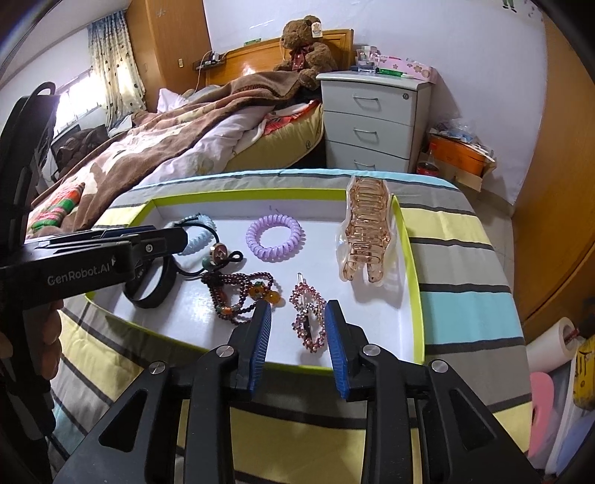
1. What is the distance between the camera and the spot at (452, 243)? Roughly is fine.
The range from the camera to the spot at (452, 243) is 19 cm.
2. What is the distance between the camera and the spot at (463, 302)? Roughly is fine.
The range from the camera to the spot at (463, 302) is 14 cm.
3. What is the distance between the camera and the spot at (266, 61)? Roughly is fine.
The range from the camera to the spot at (266, 61) is 119 cm.
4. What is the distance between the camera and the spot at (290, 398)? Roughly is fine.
The range from the camera to the spot at (290, 398) is 12 cm.
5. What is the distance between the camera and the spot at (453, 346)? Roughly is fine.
The range from the camera to the spot at (453, 346) is 12 cm.
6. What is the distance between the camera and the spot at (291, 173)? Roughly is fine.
The range from the camera to the spot at (291, 173) is 29 cm.
